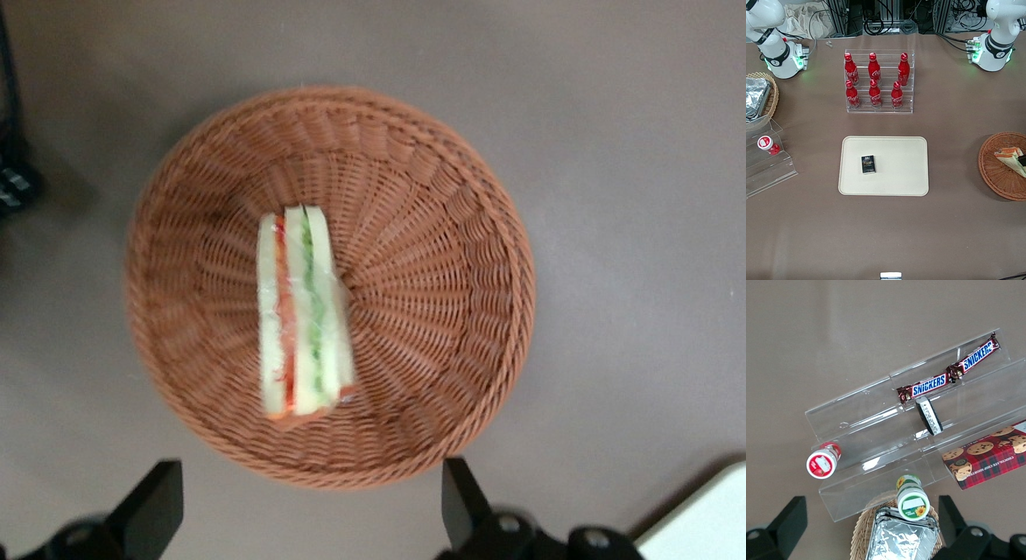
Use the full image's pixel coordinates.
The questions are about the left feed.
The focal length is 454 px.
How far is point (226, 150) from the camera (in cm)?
31.9
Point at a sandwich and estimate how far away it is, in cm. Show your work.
Pixel: (304, 330)
Edge pixels: (258, 317), (345, 312)
Size in the image = √((345 − 258)² + (317 − 312)²) = 87 px
Actual size ≈ 5.6 cm
Depth = focal length × actual size ÷ size in the image = 454 × 5.6 ÷ 87 = 29.2 cm
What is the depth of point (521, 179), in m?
0.347
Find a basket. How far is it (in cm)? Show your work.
Pixel: (443, 293)
Edge pixels: (126, 287), (534, 287)
Size in the image = 534 − 126 = 408 px
Actual size ≈ 29.1 cm
Depth = focal length × actual size ÷ size in the image = 454 × 29.1 ÷ 408 = 32.4 cm
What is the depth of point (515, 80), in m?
0.332
